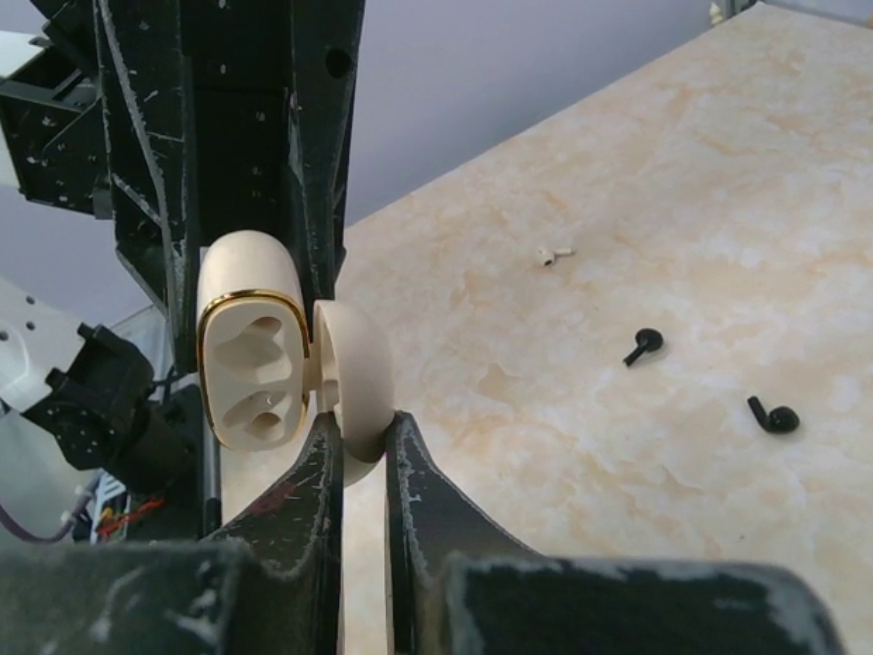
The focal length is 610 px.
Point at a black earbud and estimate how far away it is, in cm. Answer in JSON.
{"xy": [779, 421], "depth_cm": 34.1}
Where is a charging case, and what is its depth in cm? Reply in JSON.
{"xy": [265, 366], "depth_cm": 12.8}
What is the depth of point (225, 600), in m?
0.03
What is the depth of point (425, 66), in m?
0.69
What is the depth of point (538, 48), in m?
0.71
